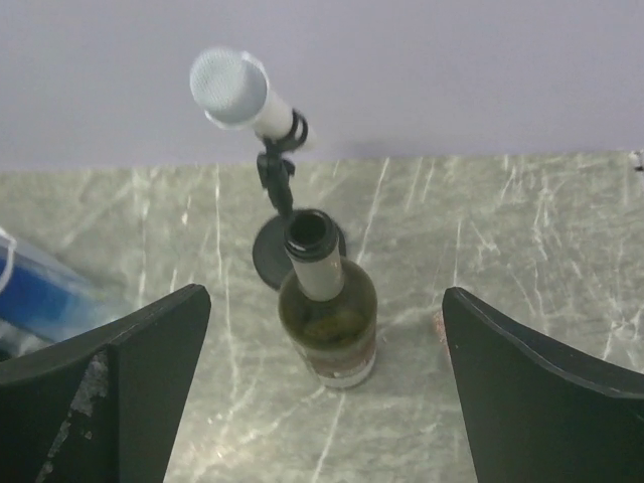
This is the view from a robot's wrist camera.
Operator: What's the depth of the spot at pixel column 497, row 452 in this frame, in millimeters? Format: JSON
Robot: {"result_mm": 95}
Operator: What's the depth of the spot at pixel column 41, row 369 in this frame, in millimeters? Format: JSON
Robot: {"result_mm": 77}
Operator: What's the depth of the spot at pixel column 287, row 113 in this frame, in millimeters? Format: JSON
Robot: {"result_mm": 360}
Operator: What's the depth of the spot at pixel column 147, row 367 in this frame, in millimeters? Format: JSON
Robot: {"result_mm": 107}
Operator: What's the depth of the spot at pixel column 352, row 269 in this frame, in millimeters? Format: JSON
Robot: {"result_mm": 309}
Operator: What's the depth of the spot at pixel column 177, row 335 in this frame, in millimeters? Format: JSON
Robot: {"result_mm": 126}
